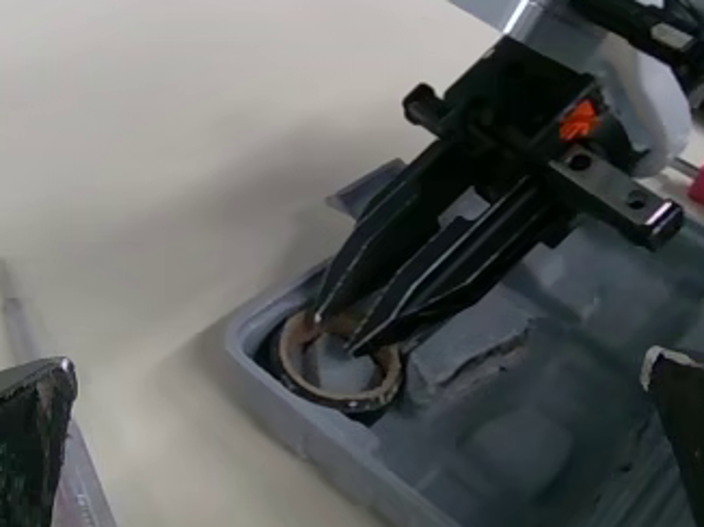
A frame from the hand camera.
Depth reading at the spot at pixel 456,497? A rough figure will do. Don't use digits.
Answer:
two hundred twenty-six millimetres
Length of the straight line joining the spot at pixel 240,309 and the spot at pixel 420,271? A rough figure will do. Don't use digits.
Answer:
fifty-four millimetres
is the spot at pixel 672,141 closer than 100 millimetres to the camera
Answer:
no
